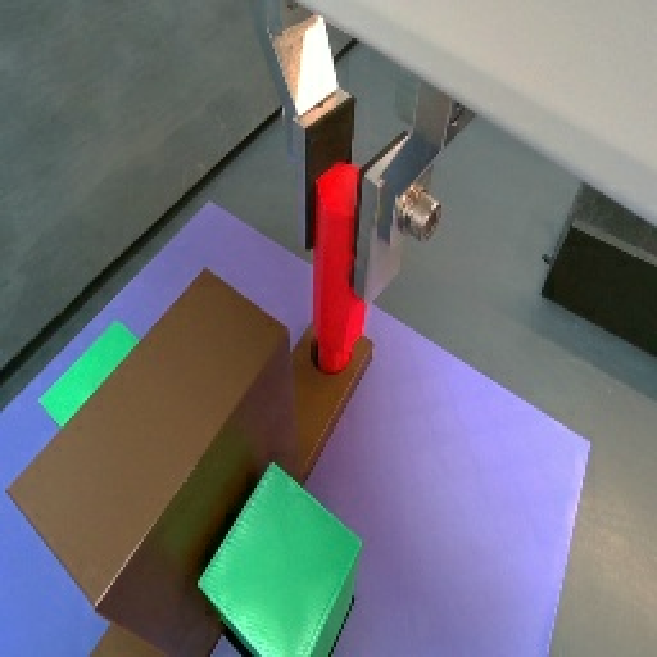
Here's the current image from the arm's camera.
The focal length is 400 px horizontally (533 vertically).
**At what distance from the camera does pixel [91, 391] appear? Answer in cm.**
Approximately 12.6 cm

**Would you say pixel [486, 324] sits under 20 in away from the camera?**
Yes

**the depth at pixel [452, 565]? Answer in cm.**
Approximately 15.2 cm

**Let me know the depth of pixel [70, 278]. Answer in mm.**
Approximately 279 mm

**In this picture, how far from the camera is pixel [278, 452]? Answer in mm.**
Approximately 131 mm

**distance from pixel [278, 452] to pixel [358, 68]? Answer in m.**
Approximately 0.416 m

